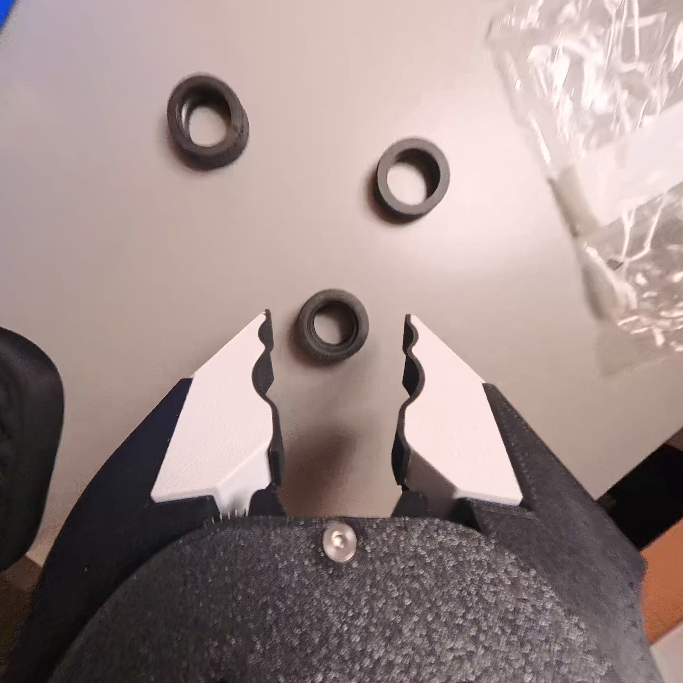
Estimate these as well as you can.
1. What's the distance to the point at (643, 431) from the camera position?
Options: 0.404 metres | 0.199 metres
0.199 metres
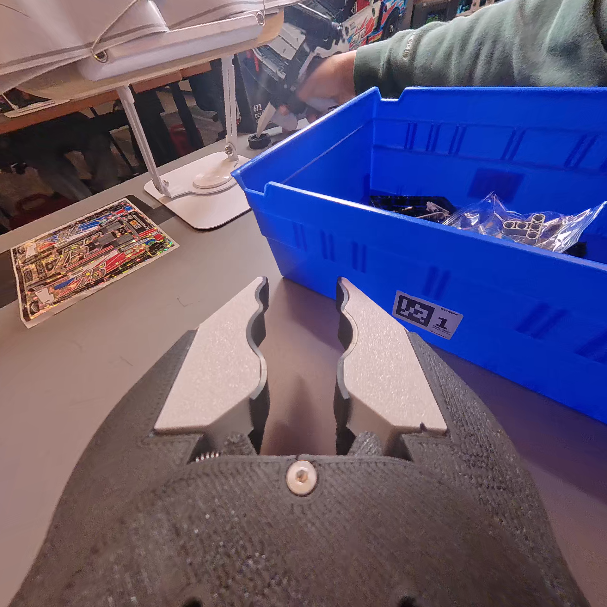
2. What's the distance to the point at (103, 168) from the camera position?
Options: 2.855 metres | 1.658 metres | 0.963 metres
1.658 metres
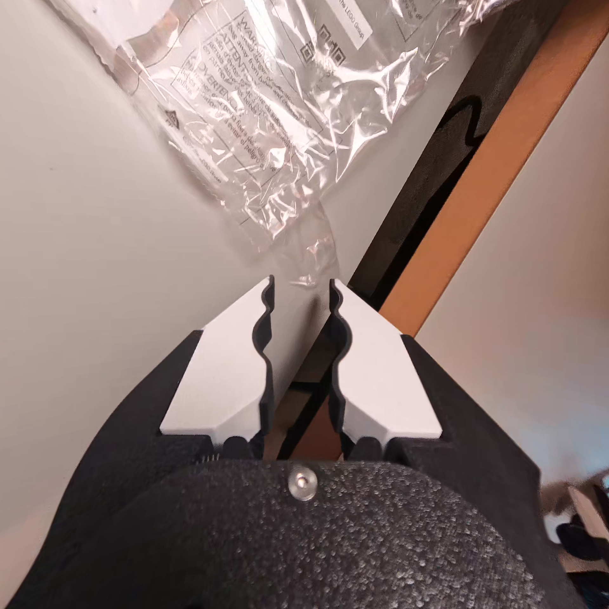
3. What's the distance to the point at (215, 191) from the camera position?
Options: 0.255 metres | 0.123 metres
0.123 metres
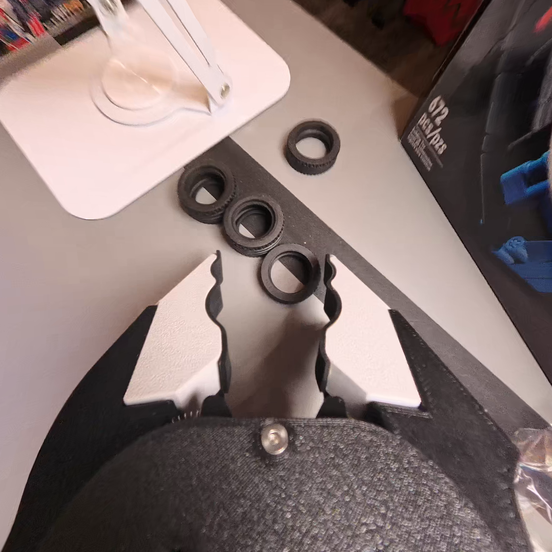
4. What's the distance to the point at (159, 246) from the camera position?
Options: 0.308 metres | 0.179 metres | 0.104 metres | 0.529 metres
0.179 metres
